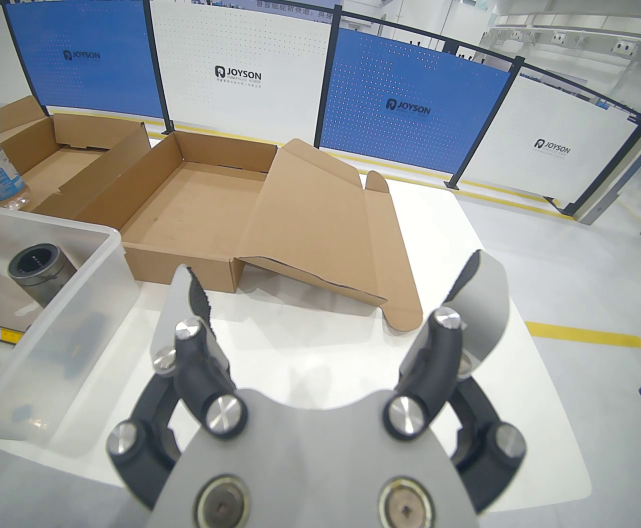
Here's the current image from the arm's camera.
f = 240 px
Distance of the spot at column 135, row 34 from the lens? 1.79 m
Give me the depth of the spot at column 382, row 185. 0.54 m
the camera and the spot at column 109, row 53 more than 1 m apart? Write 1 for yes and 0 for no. 1
